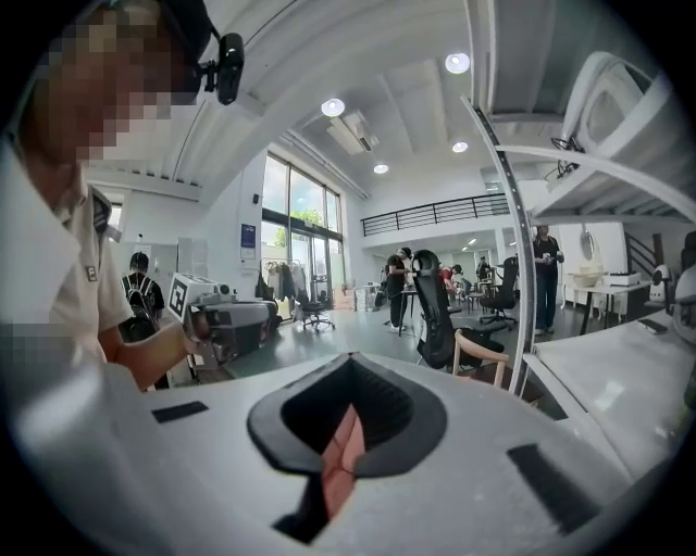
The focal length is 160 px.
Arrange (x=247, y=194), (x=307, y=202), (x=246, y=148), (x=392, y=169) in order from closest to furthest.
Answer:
(x=246, y=148)
(x=247, y=194)
(x=307, y=202)
(x=392, y=169)

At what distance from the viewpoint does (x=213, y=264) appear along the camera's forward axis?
2.168m

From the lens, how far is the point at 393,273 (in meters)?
2.781

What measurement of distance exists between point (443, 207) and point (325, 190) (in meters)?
4.227

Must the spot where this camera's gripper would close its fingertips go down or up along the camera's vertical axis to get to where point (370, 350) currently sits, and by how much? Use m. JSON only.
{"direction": "down", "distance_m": 0.998}

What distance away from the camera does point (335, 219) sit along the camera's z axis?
5806 mm

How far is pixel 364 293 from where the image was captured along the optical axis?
4.907m

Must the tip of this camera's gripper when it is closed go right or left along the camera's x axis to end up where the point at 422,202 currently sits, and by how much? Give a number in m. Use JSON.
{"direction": "right", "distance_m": 2.738}

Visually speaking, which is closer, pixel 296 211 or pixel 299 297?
pixel 299 297

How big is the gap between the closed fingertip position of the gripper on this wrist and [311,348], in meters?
2.468

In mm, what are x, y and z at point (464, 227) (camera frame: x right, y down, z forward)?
(4013, -1550, 4844)

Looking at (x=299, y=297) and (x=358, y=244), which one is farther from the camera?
(x=358, y=244)

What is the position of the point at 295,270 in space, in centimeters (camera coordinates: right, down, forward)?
(-115.5, -3.3, 346.8)

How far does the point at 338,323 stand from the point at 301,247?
87.83 inches

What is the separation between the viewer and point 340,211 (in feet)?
19.385

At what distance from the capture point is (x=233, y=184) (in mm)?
2410

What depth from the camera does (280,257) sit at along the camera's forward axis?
363.4cm

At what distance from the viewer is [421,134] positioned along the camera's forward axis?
4372 mm

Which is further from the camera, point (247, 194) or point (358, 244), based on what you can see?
point (358, 244)

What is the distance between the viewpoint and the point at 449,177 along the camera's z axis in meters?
4.904

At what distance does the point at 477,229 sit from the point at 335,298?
532.3 cm

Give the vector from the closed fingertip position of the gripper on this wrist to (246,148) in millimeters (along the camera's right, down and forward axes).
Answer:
(-998, -1281, 1122)

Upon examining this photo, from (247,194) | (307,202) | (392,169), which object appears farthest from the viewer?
(392,169)

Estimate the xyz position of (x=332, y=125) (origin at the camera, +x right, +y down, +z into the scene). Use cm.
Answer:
(-44.3, -406.7, 361.1)

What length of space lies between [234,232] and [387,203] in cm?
541.2

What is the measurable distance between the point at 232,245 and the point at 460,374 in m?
3.310

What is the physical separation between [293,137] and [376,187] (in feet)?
12.471
